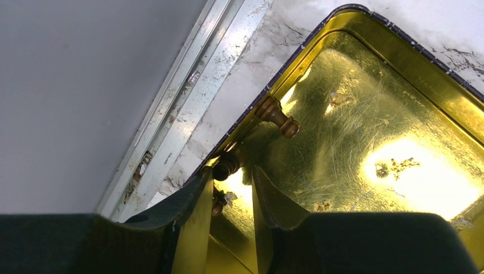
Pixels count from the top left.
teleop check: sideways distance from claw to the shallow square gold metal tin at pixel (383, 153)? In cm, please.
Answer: right 9.5
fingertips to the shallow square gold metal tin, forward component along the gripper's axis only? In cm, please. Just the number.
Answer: 1.1
